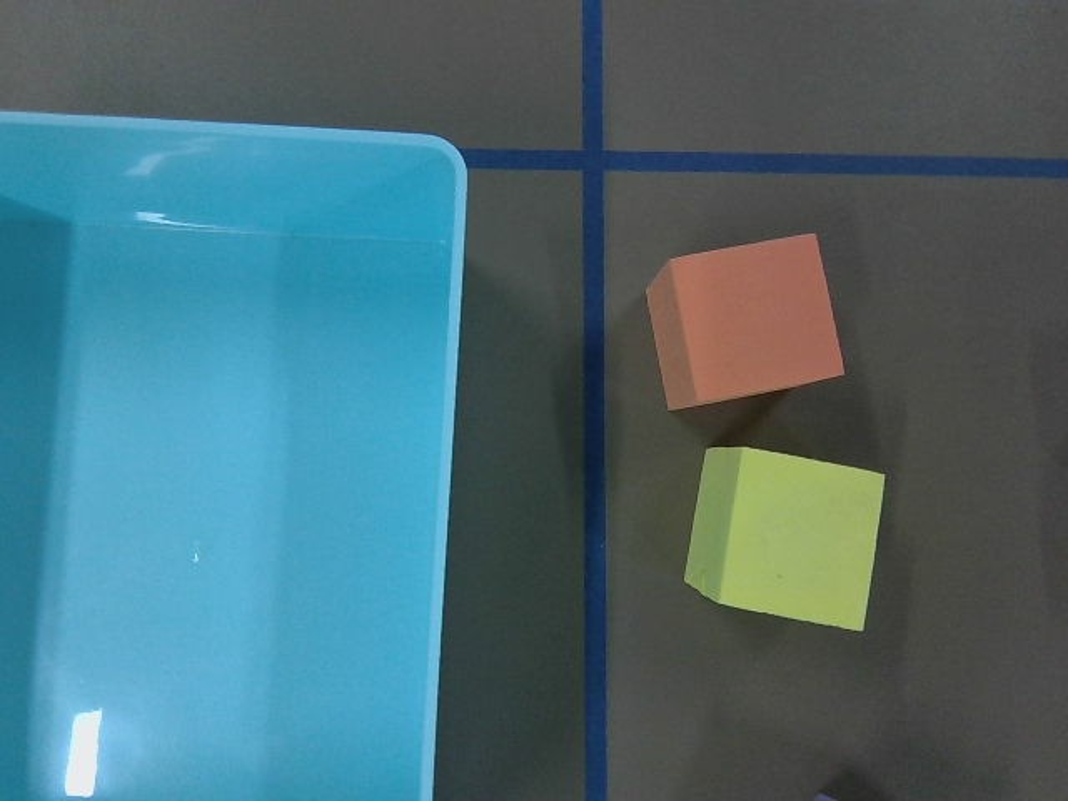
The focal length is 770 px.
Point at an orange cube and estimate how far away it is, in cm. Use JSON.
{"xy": [743, 317], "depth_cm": 31.8}
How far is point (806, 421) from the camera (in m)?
0.374
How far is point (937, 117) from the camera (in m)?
0.386
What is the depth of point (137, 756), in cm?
34.9
